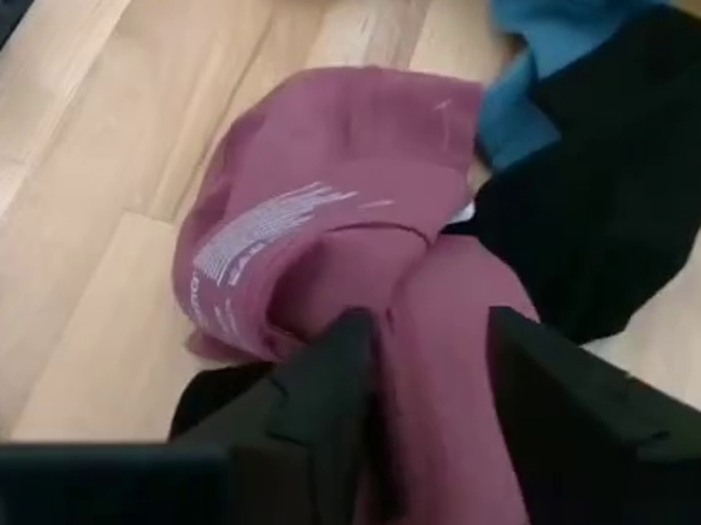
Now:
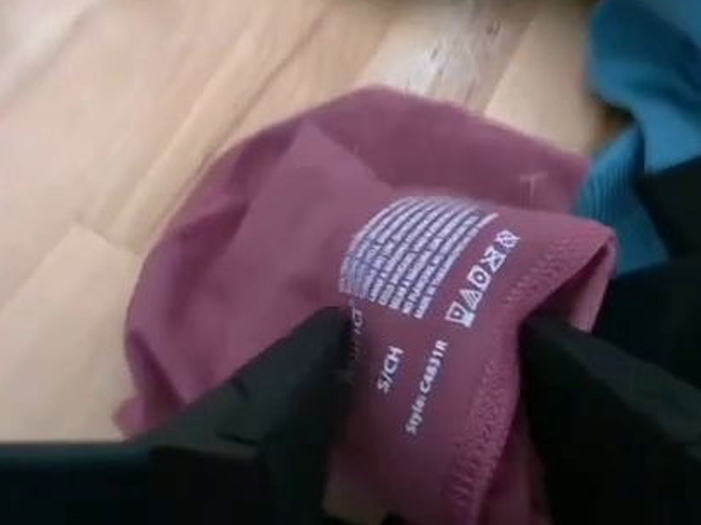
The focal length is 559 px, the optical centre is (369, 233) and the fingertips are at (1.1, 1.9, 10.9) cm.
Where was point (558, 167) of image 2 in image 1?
[460, 94]
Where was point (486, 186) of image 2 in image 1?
[410, 119]
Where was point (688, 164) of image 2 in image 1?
[570, 66]
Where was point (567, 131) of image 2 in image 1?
[482, 61]
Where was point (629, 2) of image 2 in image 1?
out of view
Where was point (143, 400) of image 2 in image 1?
[201, 332]
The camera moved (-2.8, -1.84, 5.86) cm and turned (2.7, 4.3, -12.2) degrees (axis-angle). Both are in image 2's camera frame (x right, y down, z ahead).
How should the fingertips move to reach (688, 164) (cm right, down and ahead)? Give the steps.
In image 1: (570, 66)
Lens distortion: small
Without the rotation = (570, 66) rotated by (-2.7, -4.3, 12.2) degrees = (549, 138)
Disparity in x = 549 - 688 = -139 px
Pixels from centre = 549 - 369 = 180 px
Depth = (focal length * move right - pixels from centre * move ahead) / disparity = (559 * (-2.8) - 180 * 5.86) / (-139) = (-1565.2 - 1054.8) / (-139) = -2620 / (-139) = 18.8 cm
Right of the camera = (x - centre x) * depth / focal length = (688 - 369) * 18.8 / 559 = 10.7 cm
Down from the camera = (y - centre y) * depth / focal length = (164 - 233) * 18.8 / 559 = -2.3 cm
From the fingertips = (right, down, depth) - fingertips = (10.7, -2.3, 18.8) - (1.1, 1.9, 10.9) = (9.6, -4.2, 7.9) cm
Between the fingers? no
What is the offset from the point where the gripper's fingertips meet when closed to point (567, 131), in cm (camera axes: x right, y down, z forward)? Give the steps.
In image 1: (482, 61)
Lens distortion: small
Without the rotation = (482, 61) rotated by (-2.7, -4.3, 12.2) degrees = (468, 114)
Disparity in x = 468 - 567 = -99 px
Pixels from centre = 468 - 369 = 99 px
Depth = (focal length * move right - pixels from centre * move ahead) / disparity = (559 * (-2.8) - 99 * 5.86) / (-99) = (-1565.2 - 580.14) / (-99) = -2145.34 / (-99) = 21.7 cm
Right of the camera = (x - centre x) * depth / focal length = (567 - 369) * 21.7 / 559 = 7.7 cm
Down from the camera = (y - centre y) * depth / focal length = (131 - 233) * 21.7 / 559 = -4.0 cm
From the fingertips = (right, down, depth) - fingertips = (7.7, -4.0, 21.7) - (1.1, 1.9, 10.9) = (6.6, -5.9, 10.8) cm
Between the fingers? no
